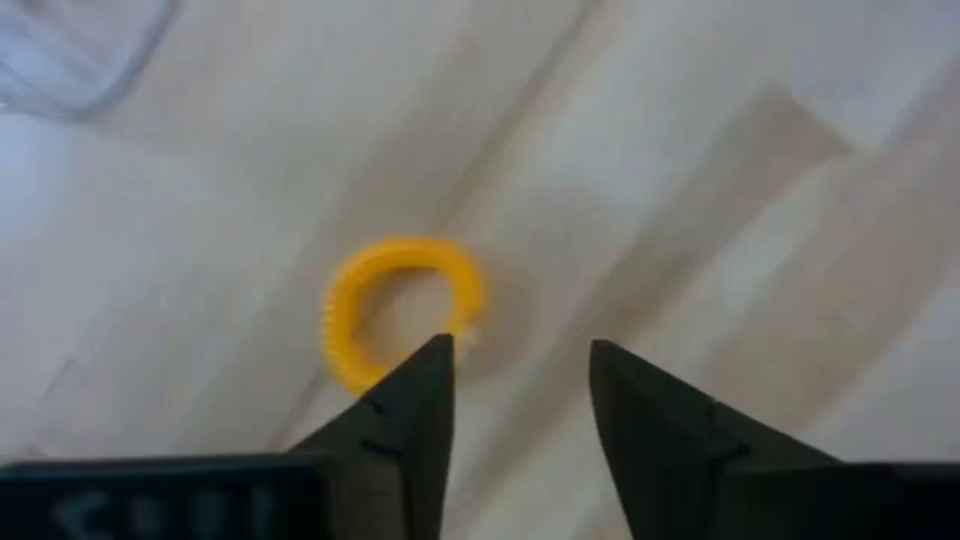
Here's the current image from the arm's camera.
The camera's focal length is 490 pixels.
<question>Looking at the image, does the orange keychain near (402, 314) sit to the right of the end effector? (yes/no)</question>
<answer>No</answer>
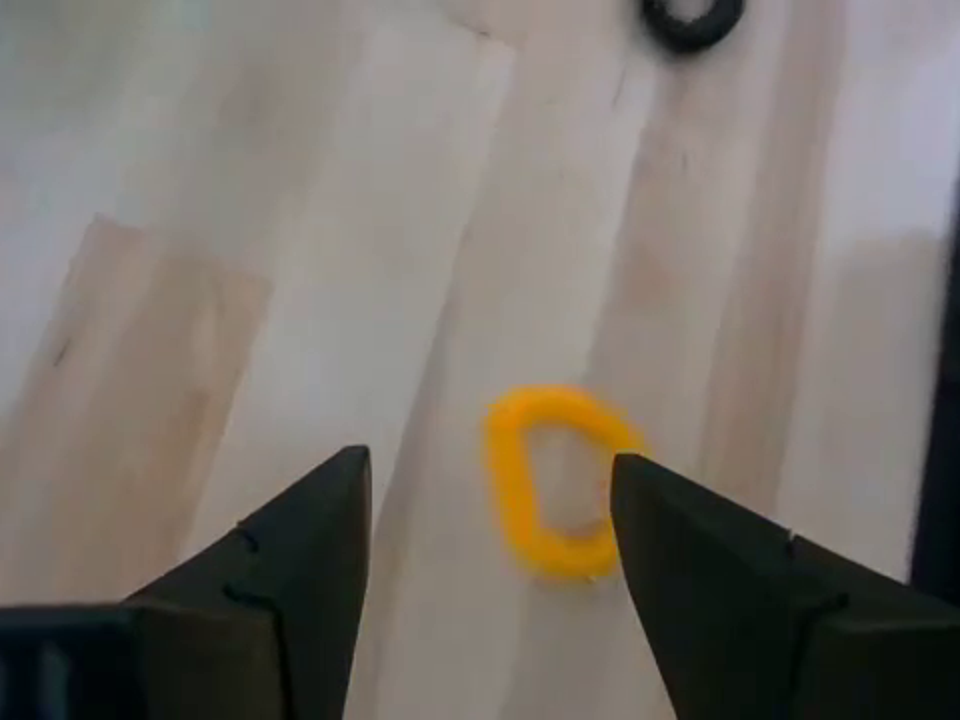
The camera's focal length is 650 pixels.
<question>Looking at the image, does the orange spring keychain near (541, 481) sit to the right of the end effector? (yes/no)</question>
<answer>Yes</answer>
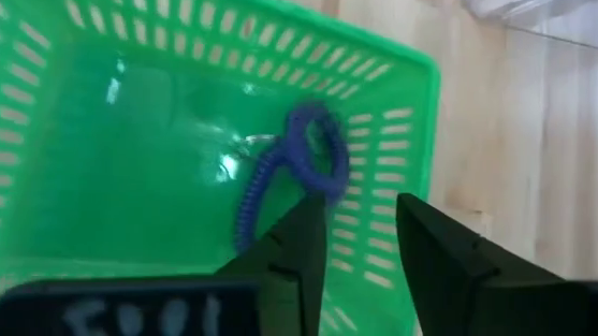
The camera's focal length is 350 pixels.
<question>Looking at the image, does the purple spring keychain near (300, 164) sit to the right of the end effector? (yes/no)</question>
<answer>No</answer>
